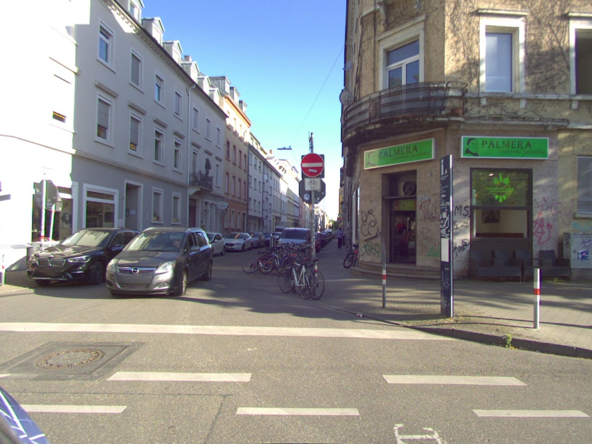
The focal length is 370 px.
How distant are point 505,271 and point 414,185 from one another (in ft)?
11.7

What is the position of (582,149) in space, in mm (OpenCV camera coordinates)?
(8265, -2036, 10579)

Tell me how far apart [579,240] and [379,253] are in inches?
217

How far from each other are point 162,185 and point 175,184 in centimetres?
146

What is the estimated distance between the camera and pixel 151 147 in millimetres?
21656

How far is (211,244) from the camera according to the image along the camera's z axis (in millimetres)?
11933

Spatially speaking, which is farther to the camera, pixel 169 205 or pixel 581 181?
pixel 169 205

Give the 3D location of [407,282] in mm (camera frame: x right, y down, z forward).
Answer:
(3161, 1665, 10435)

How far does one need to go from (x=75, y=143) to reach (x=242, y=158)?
87.6ft

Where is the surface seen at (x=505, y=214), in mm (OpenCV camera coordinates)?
(7007, -256, 12272)

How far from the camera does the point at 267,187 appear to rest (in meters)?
56.2

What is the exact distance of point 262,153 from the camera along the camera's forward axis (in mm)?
57748

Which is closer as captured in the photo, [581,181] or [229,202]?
[581,181]

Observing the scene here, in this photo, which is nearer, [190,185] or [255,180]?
[190,185]

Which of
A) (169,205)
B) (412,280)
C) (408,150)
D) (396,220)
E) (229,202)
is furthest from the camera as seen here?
(229,202)

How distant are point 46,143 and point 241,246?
1584 centimetres

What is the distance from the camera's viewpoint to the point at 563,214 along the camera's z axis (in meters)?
10.5

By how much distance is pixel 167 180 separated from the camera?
77.6 feet

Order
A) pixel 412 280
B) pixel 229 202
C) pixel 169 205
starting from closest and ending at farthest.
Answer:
pixel 412 280 < pixel 169 205 < pixel 229 202

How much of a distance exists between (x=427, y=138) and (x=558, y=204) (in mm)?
4090

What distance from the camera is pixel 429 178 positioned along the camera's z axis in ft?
35.7

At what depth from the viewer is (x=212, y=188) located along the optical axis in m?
29.2

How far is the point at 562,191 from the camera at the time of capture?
10.5 m
